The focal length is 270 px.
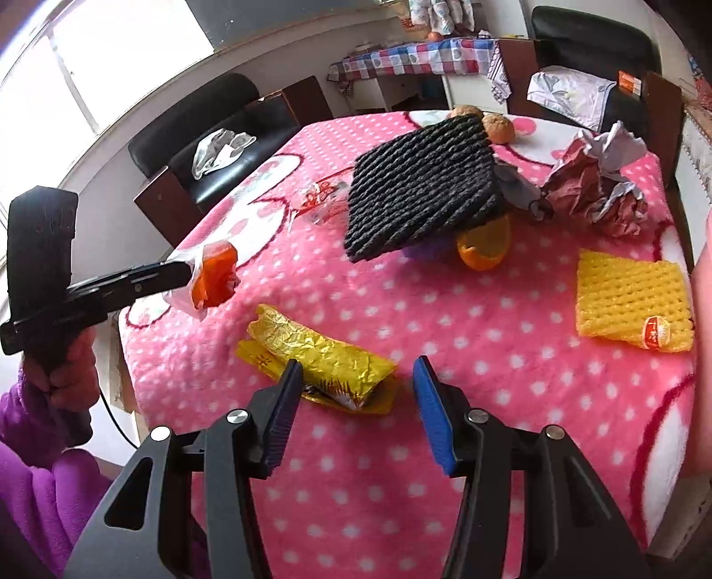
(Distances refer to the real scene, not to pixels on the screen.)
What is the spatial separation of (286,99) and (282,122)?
0.157 meters

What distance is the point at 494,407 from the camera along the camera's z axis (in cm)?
10.9

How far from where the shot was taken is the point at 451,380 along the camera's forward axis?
0.414 feet

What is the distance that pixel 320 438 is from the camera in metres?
0.131

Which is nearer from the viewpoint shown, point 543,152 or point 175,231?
point 543,152

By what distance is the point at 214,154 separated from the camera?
110.5cm

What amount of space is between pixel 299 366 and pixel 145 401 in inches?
7.12

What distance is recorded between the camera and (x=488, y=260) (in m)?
0.136

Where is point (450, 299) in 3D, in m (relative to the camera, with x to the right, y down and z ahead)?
(0.053, 0.003, 0.154)

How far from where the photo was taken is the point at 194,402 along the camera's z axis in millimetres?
161

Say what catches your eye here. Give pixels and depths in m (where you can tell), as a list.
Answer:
- bag (214, 279): 0.171 m
- yellow foam net (632, 307)
- yellow foil wrapper (321, 356): 0.127 m
- black foam mesh (423, 187)
- orange peel (485, 250): 0.137 m

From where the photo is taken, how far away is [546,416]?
95 millimetres

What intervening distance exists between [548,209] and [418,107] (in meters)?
2.076

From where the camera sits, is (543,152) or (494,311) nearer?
(494,311)

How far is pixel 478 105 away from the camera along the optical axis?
1211 millimetres

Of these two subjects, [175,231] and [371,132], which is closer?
[371,132]

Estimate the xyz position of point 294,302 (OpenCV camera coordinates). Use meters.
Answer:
(-0.046, 0.006, 0.195)

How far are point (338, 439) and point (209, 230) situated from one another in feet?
1.025
